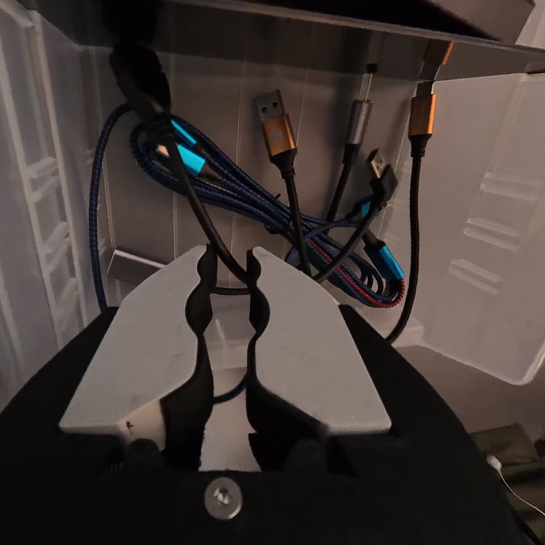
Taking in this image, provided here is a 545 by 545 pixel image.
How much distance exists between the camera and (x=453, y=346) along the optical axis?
0.658 ft

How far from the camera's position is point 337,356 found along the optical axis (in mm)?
81

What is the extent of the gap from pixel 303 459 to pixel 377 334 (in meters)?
0.041

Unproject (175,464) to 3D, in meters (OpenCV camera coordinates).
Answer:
(-0.078, 0.150, 0.244)

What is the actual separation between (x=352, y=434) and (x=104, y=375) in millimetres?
54

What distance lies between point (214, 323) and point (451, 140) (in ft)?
0.543

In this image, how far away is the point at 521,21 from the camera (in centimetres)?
14.4

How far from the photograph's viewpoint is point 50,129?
0.326 feet

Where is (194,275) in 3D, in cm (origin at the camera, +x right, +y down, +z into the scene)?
(-2.6, 0.1, 10.4)

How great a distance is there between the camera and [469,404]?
14.60 inches

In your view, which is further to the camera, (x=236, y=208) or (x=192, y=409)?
(x=236, y=208)

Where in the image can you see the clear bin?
(515, 262)

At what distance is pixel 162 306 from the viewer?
9.1cm

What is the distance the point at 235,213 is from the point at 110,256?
7.5 centimetres

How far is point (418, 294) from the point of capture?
0.216m

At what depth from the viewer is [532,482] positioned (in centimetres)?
46.2

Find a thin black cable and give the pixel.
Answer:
[202,212]

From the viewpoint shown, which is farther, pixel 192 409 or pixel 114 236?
pixel 114 236
